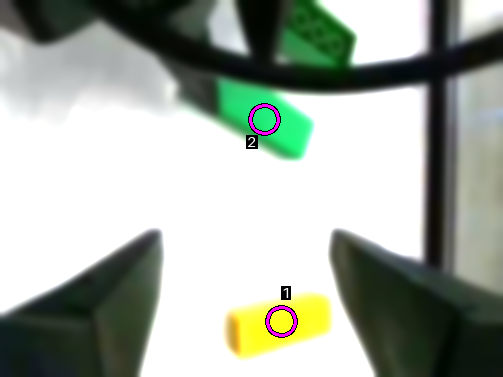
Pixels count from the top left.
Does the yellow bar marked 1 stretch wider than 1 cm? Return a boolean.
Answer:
True
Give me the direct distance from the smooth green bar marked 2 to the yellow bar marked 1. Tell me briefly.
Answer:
Around 13.1 cm.
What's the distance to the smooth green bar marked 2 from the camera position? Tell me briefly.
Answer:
The depth is 21.4 cm.
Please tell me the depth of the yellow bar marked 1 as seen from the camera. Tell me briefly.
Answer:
Roughly 22.1 cm from the viewpoint.
